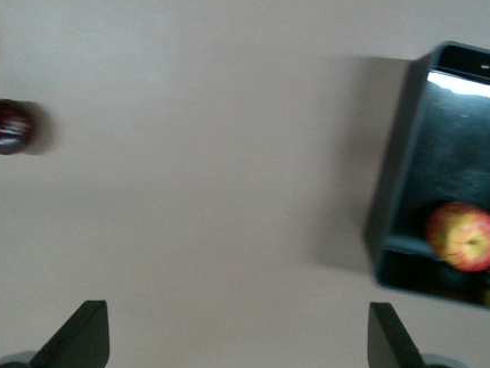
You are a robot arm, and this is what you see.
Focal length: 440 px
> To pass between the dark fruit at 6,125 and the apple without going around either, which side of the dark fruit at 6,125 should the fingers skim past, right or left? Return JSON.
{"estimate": "right"}
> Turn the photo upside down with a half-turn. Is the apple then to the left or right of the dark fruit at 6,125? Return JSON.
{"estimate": "left"}
